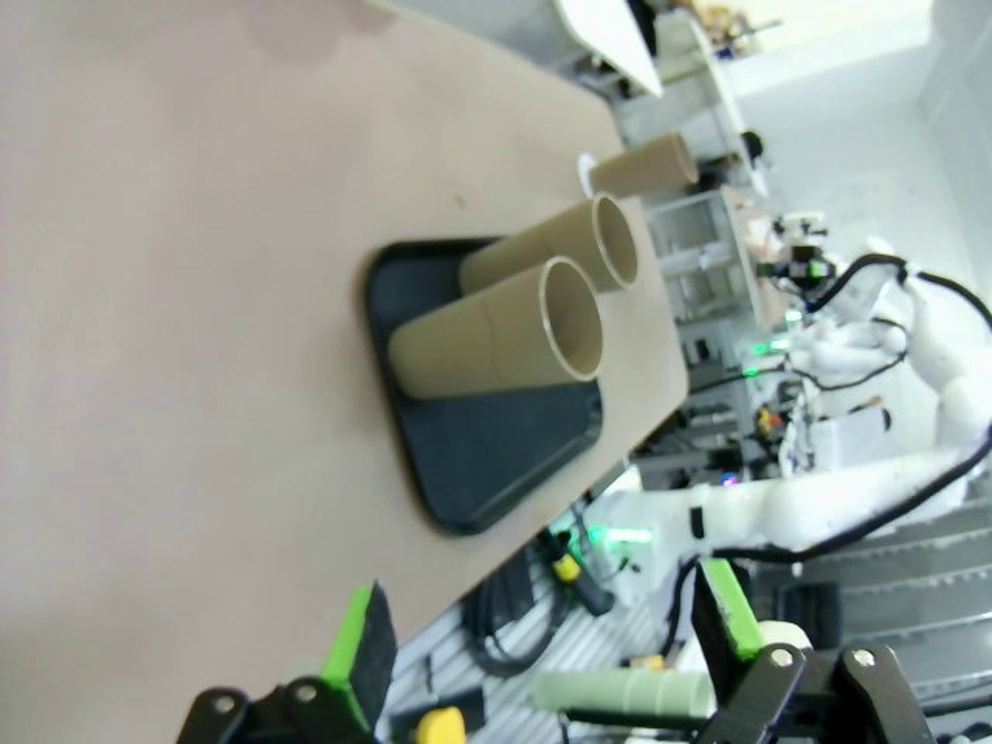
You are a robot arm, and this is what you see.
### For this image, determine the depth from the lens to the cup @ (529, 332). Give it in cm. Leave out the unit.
35.3

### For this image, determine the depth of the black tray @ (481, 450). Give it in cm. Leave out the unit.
52.0

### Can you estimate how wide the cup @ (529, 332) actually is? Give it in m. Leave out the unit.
0.071

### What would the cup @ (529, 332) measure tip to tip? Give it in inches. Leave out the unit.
6.4

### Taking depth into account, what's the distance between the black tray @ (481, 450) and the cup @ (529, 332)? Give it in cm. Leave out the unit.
19.5

